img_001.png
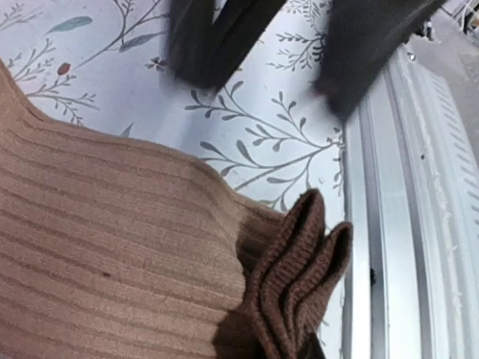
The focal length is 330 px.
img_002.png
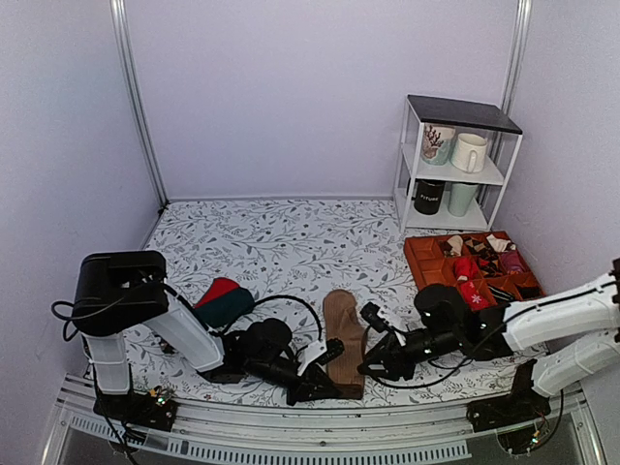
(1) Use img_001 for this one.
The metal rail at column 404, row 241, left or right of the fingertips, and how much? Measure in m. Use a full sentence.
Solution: Seen from the wrist camera, the metal rail at column 404, row 241 is offset from the fingertips by 0.058 m right.
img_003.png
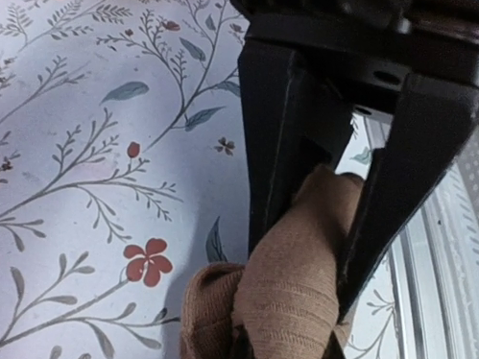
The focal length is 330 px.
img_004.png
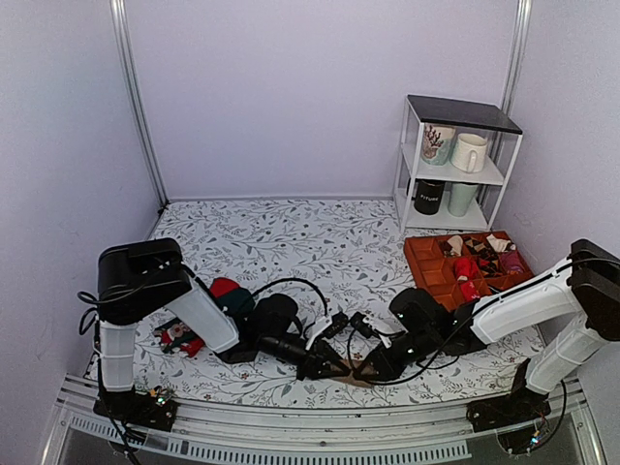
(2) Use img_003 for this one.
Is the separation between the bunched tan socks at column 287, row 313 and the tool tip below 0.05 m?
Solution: Yep
